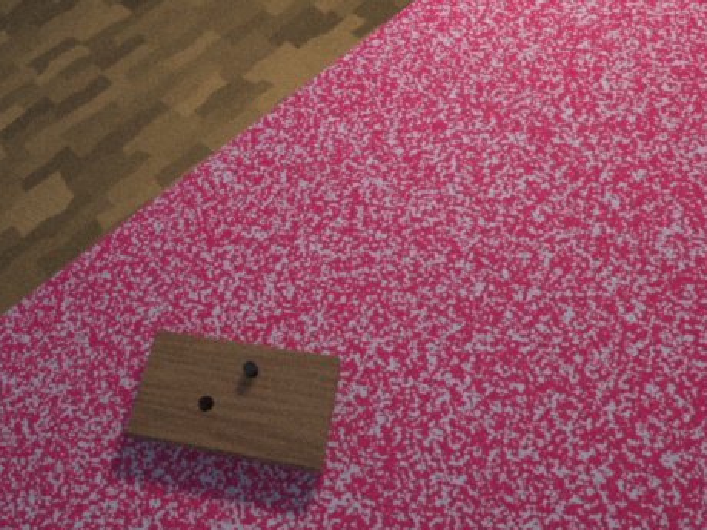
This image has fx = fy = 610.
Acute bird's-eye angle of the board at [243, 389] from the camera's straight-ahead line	77 degrees
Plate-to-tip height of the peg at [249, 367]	0.01 metres
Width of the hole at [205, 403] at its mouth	0.01 metres
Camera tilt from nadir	27 degrees
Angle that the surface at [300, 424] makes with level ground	0 degrees
